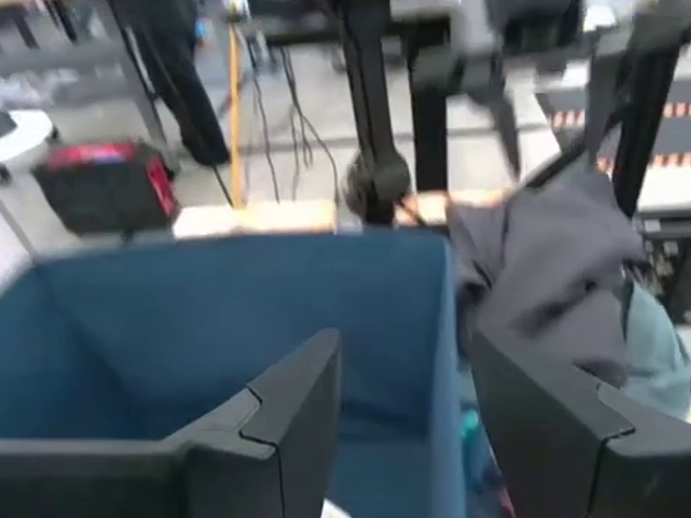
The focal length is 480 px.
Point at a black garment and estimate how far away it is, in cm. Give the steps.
Pixel: (164, 45)
Endpoints: (163, 28), (200, 162)
Span in pixels = √((200 − 163)² + (162 − 28)²) = 139 px
Physical span ≈ 71.3 cm
Distance = focal length × physical span ÷ span in pixels = 480 × 71.3 ÷ 139 = 246.2 cm
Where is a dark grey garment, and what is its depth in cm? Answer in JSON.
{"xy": [545, 247], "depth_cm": 50.8}
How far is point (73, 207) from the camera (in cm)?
219.8
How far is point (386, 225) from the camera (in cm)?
72.7
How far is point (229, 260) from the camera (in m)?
0.446
